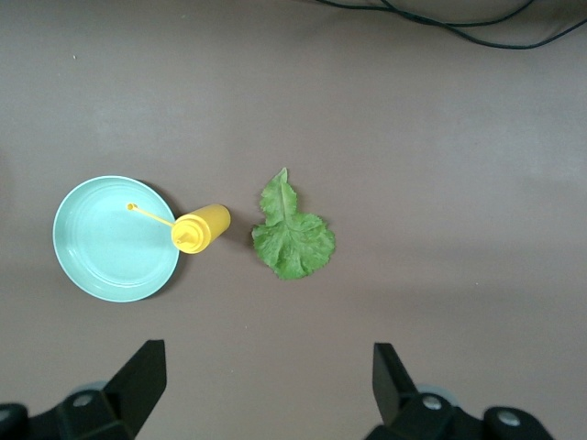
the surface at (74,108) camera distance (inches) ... 21.4
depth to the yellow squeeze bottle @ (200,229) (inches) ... 16.2
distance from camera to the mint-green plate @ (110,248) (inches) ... 22.1
